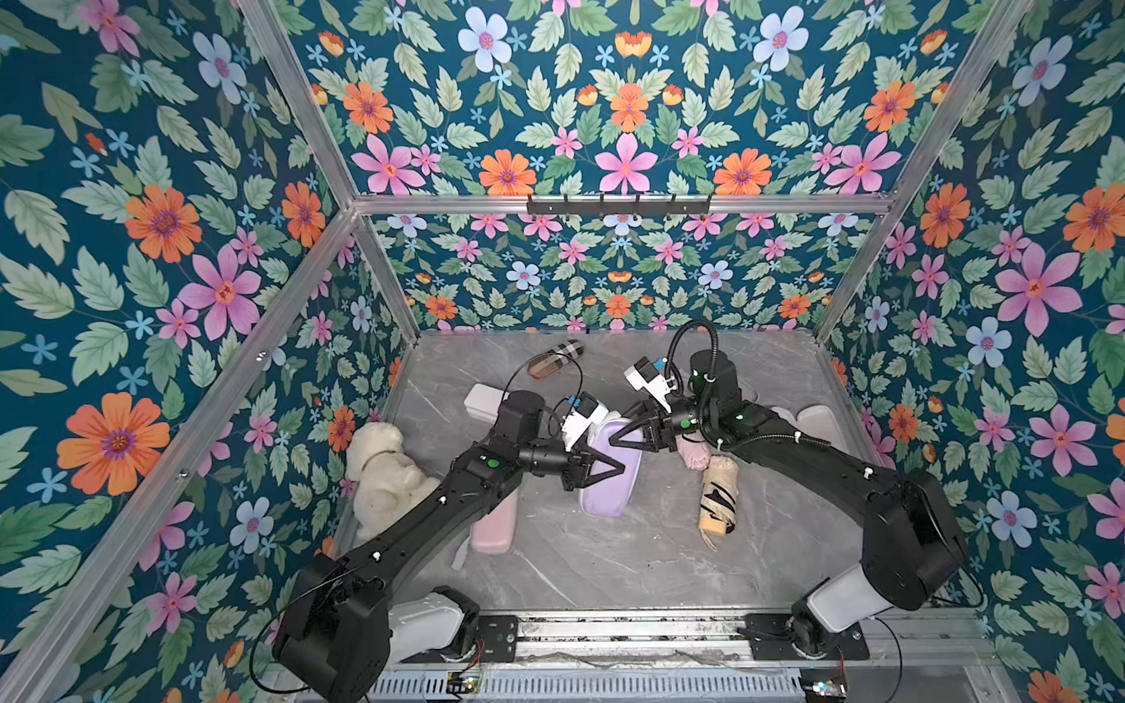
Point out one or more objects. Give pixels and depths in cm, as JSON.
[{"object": "beige black striped umbrella", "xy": [722, 474], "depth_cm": 91.2}, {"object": "metal hook rail", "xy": [565, 208], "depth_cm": 93.6}]
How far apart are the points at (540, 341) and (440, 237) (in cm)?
37.1
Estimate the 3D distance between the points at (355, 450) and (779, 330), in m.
1.15
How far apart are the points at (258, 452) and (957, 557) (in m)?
1.00
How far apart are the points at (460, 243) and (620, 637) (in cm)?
91.6
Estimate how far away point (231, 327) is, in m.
0.67
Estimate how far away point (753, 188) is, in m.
0.94
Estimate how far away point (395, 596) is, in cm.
44.9
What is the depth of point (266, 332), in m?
0.69
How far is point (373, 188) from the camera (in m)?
0.94
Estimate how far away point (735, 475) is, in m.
0.92
